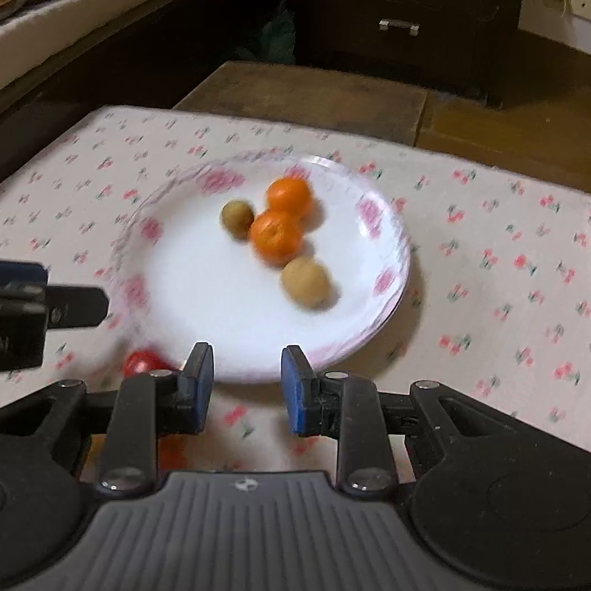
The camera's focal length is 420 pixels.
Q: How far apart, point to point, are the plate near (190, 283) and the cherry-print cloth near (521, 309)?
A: 8.8 in
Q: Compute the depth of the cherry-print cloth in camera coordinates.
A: 9.2 in
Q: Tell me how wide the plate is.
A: 7.1 in
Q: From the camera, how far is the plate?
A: 10.8 in
